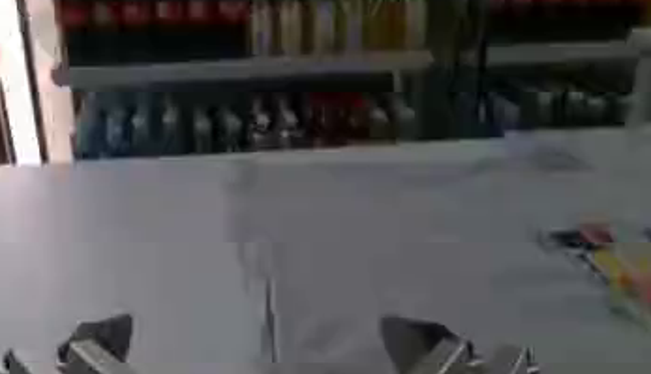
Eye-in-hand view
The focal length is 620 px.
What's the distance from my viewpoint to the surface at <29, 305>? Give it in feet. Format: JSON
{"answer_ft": 1.4}

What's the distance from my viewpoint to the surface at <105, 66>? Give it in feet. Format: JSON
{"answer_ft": 4.4}

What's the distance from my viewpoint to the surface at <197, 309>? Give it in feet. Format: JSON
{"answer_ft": 1.5}

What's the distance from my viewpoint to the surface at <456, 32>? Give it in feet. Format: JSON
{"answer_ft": 4.6}

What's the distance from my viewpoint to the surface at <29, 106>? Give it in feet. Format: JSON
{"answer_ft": 6.3}

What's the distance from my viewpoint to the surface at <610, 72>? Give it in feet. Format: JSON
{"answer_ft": 6.0}

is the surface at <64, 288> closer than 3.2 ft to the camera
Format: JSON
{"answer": true}

